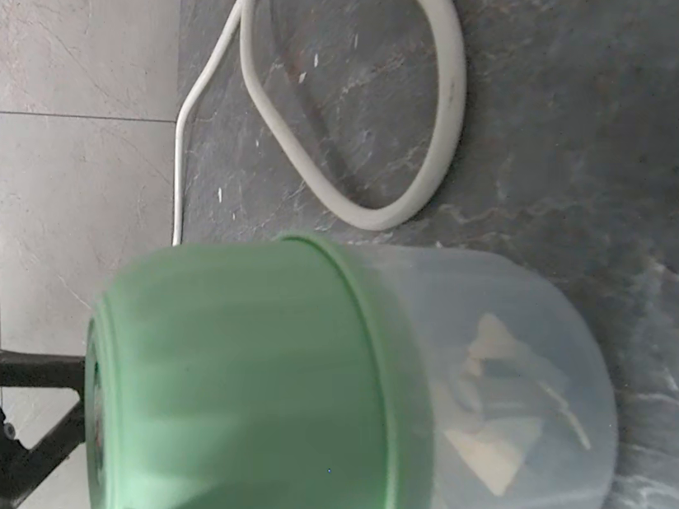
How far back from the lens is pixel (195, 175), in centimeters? About 44.7 centimeters.
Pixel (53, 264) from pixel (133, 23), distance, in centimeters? Roughly 25.2 centimeters in a straight line.
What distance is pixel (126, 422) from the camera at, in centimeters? Somewhere near 9.7 centimeters.
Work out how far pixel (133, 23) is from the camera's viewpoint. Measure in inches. It's 22.2 inches away.
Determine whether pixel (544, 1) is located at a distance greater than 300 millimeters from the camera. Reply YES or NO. NO
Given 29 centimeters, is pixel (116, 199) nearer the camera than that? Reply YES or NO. NO
